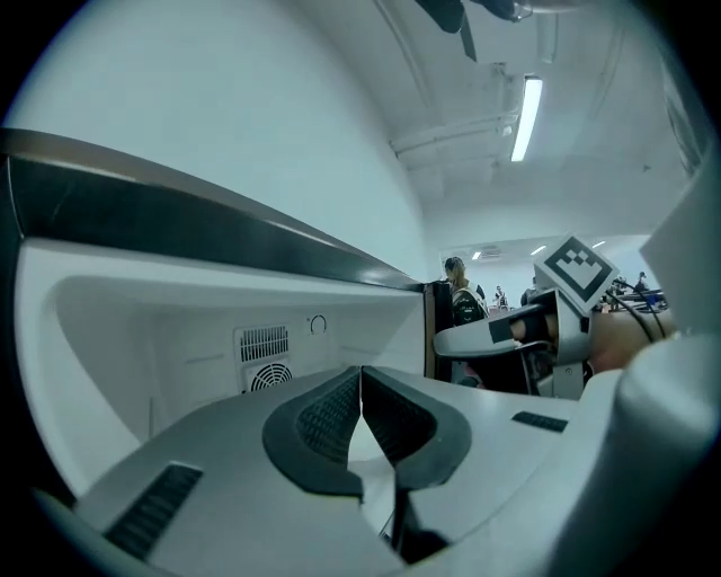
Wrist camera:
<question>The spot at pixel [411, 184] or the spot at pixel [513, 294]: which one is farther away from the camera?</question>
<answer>spot at pixel [513, 294]</answer>
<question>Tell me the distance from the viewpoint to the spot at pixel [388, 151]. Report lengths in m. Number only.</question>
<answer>1.33</answer>
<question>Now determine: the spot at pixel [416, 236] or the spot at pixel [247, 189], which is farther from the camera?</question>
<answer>spot at pixel [416, 236]</answer>
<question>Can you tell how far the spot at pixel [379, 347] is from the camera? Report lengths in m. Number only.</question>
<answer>0.34</answer>
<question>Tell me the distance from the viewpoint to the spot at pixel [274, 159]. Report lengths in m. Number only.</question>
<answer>0.35</answer>
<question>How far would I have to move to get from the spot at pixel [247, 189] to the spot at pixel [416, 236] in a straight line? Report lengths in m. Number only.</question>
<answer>2.01</answer>
